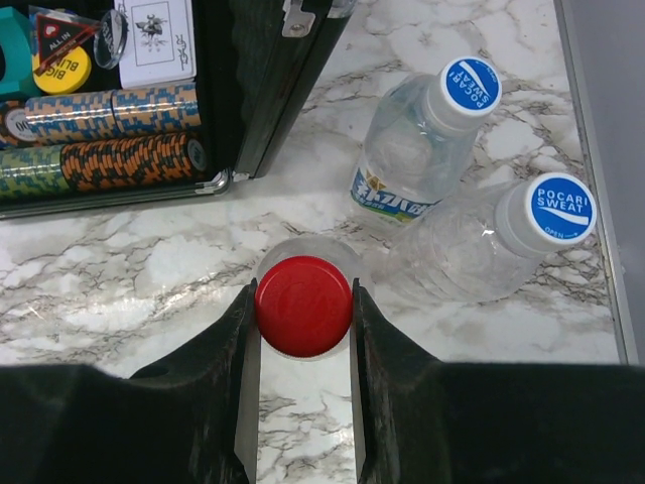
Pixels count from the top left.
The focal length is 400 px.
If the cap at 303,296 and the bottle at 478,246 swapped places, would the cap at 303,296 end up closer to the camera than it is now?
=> no
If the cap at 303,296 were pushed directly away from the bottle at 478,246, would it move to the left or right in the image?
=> left
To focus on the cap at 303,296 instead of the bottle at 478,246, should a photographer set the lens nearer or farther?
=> nearer
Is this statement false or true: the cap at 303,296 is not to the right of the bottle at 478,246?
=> true
